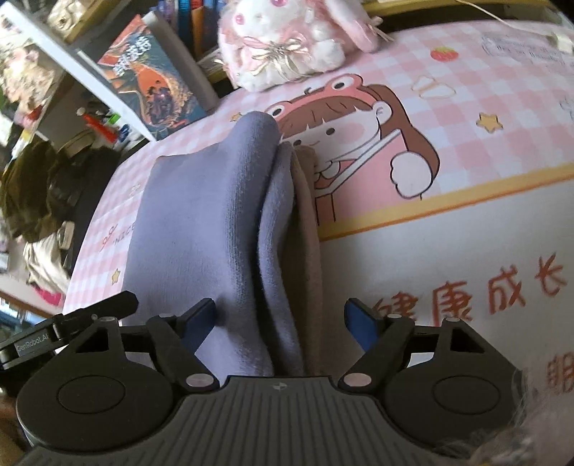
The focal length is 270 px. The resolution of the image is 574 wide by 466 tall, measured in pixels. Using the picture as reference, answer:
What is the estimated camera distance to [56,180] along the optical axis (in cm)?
49.1

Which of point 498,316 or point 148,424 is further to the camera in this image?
point 498,316

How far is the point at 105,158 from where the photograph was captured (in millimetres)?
597

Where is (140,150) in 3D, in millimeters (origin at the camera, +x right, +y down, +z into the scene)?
(-330, -211, 554)

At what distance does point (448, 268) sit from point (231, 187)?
146mm

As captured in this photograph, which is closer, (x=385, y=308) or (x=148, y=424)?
(x=148, y=424)

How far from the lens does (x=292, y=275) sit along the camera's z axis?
6.80 inches

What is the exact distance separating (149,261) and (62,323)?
8.6 centimetres

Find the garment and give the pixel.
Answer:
[201, 222]

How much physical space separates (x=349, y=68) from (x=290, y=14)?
0.342 ft

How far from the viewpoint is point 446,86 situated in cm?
19.9

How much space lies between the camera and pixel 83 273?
1.418 feet

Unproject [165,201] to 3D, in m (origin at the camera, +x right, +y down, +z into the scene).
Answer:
(-0.096, -0.032, 0.211)

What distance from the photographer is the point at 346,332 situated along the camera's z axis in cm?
15.7

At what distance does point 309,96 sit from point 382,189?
0.589 feet

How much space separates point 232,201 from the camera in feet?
0.53

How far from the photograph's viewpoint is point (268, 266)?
0.468ft

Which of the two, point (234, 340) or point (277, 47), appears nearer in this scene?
point (234, 340)
